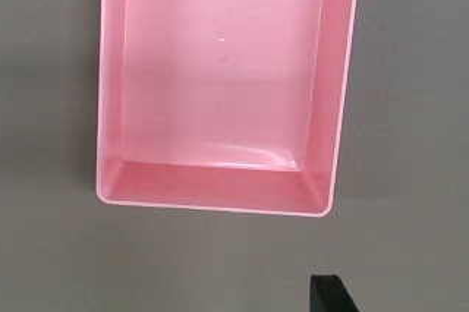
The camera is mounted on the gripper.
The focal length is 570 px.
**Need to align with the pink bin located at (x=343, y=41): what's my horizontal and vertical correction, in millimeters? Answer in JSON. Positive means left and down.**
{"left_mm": -175, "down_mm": -51}

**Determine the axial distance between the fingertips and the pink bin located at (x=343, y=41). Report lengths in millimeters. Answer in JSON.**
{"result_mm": 401}

